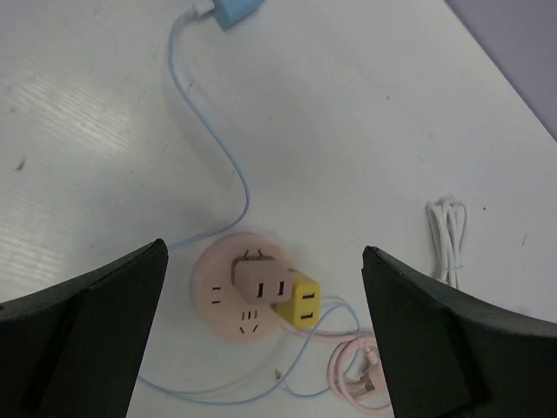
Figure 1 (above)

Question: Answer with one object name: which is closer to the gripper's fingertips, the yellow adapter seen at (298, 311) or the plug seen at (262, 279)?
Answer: The plug

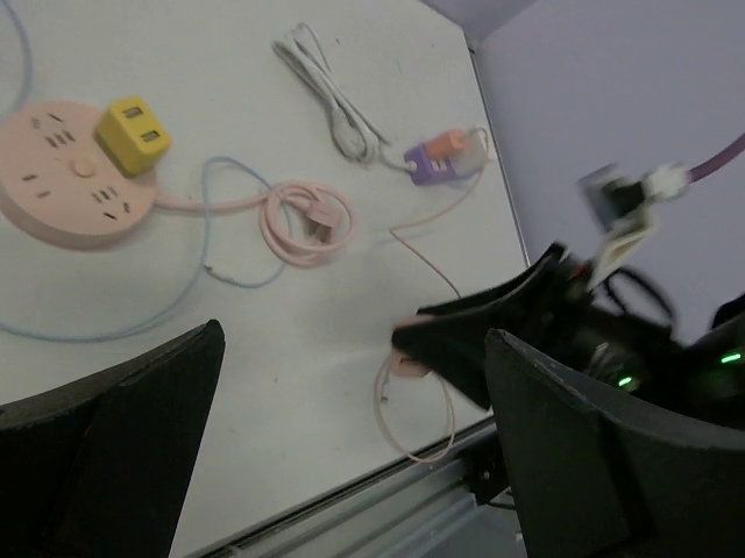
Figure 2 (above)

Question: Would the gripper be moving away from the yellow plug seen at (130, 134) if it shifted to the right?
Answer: Yep

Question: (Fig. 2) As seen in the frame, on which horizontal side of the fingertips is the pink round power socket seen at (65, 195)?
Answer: Left

